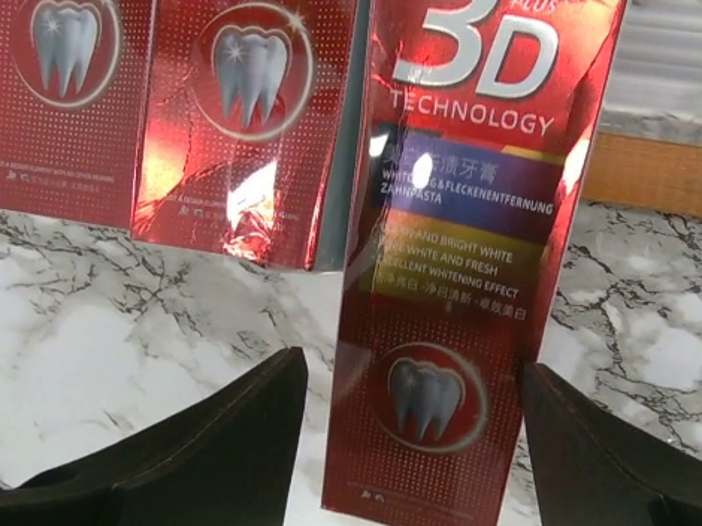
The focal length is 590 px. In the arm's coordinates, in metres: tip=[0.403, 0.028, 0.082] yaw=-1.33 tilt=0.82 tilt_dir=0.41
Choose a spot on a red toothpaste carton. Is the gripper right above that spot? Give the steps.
Red toothpaste carton: at (493, 45)
Going straight down, the gripper lands at: (413, 371)
Offset right in the picture ≈ 0.022 m
Offset up in the picture ≈ 0.078 m
Picture right, in the arm's axes = (cos(yaw), sin(yaw)) = (cos(-1.33), sin(-1.33)) = (0.238, -0.971)
Picture up, in the arm's axes = (-sin(yaw), cos(yaw)) = (0.971, 0.238)
Move = offset right × picture right + offset up × picture up = 0.022 × (0.238, -0.971) + 0.078 × (0.971, 0.238) = (0.081, -0.003) m
New position = tip + move = (0.403, 0.028) + (0.081, -0.003) = (0.484, 0.025) m
Distance to move = √(0.081² + (-0.003)²) = 0.081 m
Lined up (within 0.02 m)? 0.081 ≥ 0.02, so no
